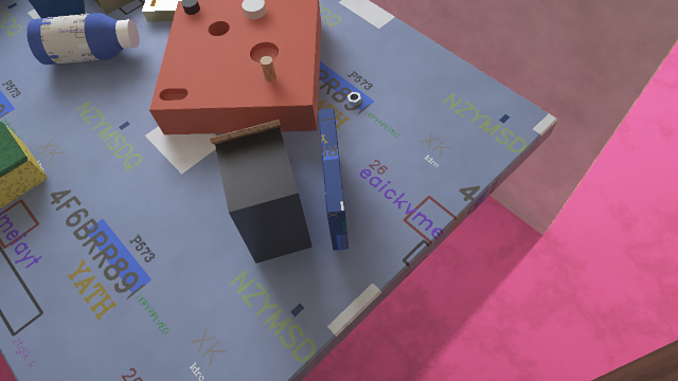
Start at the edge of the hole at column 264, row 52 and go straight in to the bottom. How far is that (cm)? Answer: 0.7
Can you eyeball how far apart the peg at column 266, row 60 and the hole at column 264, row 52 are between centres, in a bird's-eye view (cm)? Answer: 3.6
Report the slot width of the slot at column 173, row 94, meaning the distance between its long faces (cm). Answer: 1.5
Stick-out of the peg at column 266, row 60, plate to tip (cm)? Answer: 2.3
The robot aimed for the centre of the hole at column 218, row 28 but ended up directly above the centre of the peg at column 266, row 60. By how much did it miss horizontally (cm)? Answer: 9.5
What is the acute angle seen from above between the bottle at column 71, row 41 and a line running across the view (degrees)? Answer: 4
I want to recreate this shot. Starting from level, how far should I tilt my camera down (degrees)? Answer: 59
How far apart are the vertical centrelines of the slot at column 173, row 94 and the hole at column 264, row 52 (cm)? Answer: 10.0
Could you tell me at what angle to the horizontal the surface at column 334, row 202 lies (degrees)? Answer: 0
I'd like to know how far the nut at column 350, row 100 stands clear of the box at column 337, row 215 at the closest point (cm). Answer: 6.2
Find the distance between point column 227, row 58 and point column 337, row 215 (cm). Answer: 22.9
